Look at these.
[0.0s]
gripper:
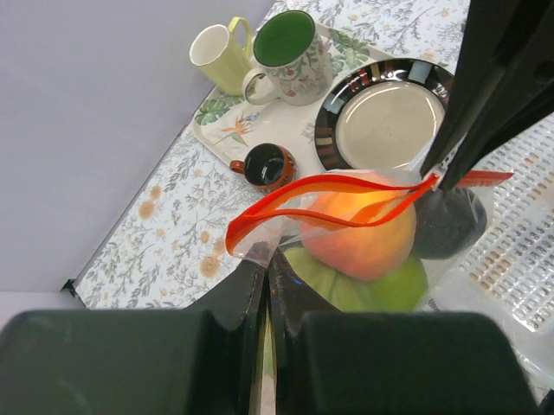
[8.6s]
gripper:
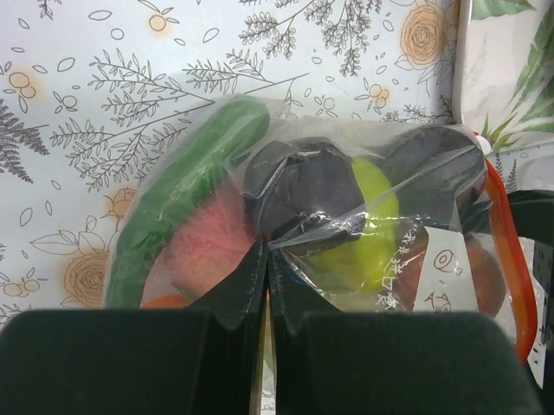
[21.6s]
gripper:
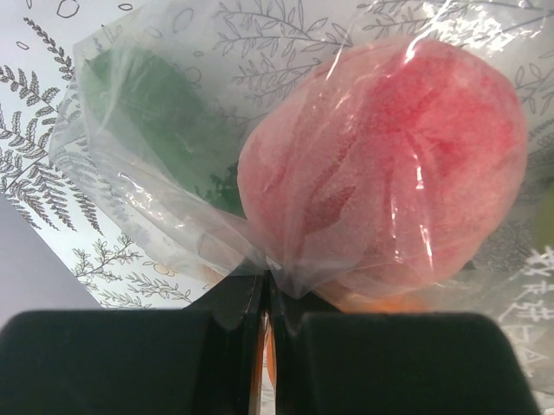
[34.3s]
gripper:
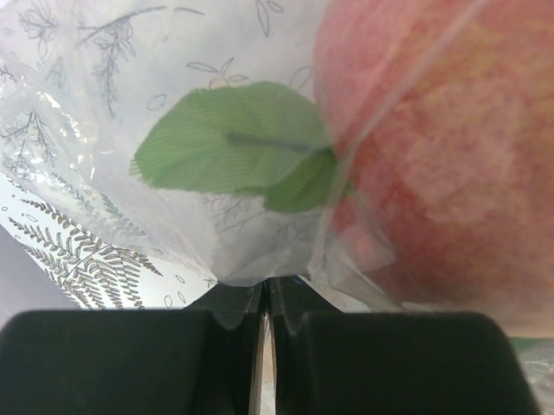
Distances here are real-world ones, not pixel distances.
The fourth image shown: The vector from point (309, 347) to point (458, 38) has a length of 10 centimetres.
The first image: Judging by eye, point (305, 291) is 9 centimetres from the camera.
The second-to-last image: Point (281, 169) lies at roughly 11 centimetres from the camera.
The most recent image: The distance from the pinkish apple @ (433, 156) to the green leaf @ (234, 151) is 7 centimetres.
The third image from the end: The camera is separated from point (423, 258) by 15 centimetres.
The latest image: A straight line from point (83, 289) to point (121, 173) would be 11 centimetres long.
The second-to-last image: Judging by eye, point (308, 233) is 11 centimetres from the camera.
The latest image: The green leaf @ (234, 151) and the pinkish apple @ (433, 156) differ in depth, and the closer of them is the pinkish apple.
